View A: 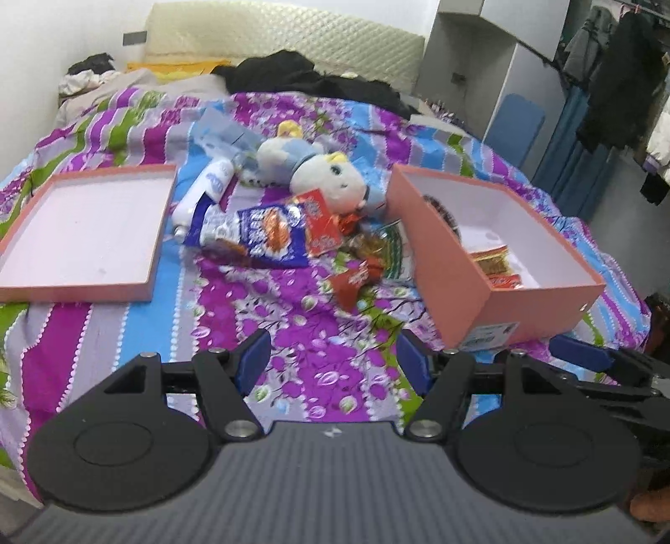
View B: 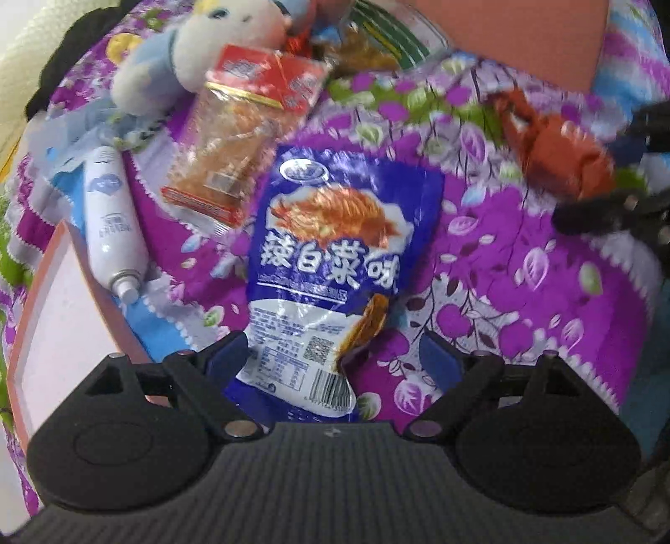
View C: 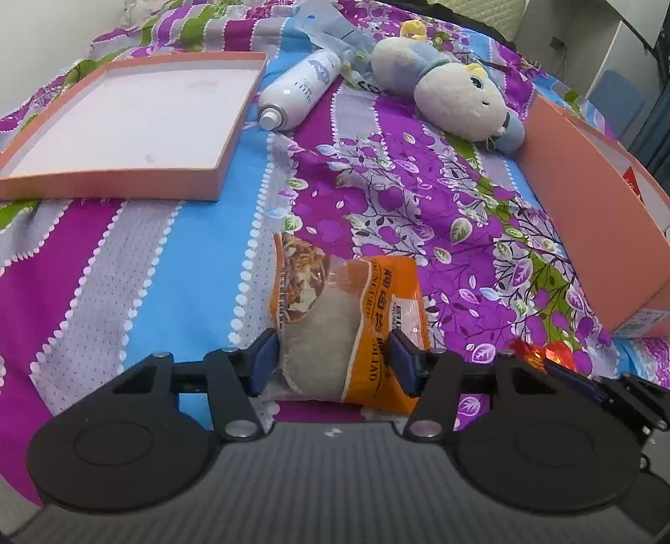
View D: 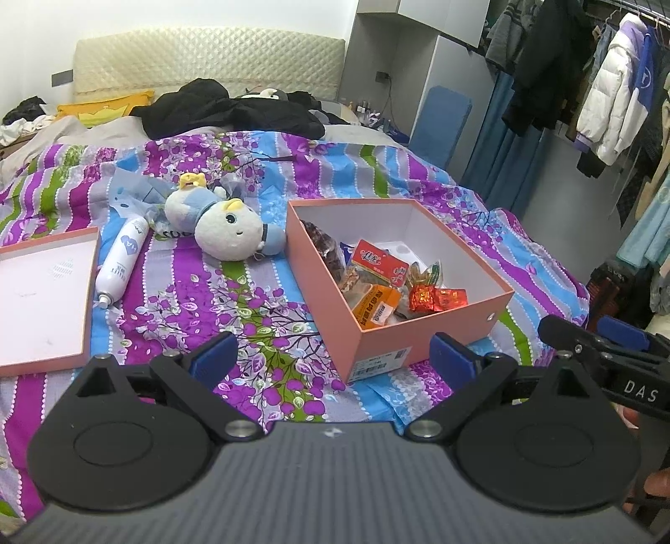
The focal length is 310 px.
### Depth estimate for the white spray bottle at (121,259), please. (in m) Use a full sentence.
In camera coordinates, the white spray bottle at (121,259) has a depth of 0.468 m.

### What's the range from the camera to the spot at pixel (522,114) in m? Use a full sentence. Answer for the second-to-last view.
Relative to the camera, the spot at pixel (522,114) sits at a depth of 0.596 m.

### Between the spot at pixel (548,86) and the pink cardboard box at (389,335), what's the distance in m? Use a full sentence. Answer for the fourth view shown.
The distance of the spot at pixel (548,86) from the pink cardboard box at (389,335) is about 1.487 m.

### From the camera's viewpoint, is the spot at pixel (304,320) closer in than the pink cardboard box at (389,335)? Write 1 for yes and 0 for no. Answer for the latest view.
0

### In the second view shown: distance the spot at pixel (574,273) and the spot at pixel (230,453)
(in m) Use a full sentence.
The spot at pixel (574,273) and the spot at pixel (230,453) are 0.182 m apart.

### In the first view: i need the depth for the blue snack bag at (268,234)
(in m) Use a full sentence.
From where the picture was taken, the blue snack bag at (268,234) is about 0.452 m away.

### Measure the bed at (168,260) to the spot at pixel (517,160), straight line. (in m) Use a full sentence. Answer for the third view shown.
The segment joining the bed at (168,260) and the spot at pixel (517,160) has a length of 0.481 m.

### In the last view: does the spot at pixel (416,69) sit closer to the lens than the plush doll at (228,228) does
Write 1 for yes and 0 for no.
0

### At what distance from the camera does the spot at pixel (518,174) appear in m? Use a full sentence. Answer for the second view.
The estimated depth of the spot at pixel (518,174) from the camera is 0.171 m.

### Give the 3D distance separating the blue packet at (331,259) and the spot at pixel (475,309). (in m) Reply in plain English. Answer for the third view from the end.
Straight-line distance, the blue packet at (331,259) to the spot at pixel (475,309): 0.085 m.

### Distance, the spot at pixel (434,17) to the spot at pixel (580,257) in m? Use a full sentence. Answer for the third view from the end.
Measured in 3D, the distance from the spot at pixel (434,17) to the spot at pixel (580,257) is 0.238 m.

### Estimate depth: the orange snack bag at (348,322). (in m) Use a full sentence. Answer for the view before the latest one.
The orange snack bag at (348,322) sits 0.145 m from the camera.

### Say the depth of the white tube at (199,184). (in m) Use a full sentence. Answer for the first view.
The distance from the camera to the white tube at (199,184) is 0.483 m.

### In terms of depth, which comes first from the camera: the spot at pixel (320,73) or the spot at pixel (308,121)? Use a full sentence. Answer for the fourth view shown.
From the camera's viewpoint, the closer of the spot at pixel (320,73) and the spot at pixel (308,121) is the spot at pixel (308,121).

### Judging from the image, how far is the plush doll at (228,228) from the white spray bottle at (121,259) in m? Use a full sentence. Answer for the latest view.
Taking depth into account, the plush doll at (228,228) and the white spray bottle at (121,259) are 0.212 m apart.

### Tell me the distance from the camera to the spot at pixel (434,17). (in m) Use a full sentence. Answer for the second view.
The distance from the camera to the spot at pixel (434,17) is 0.210 m.

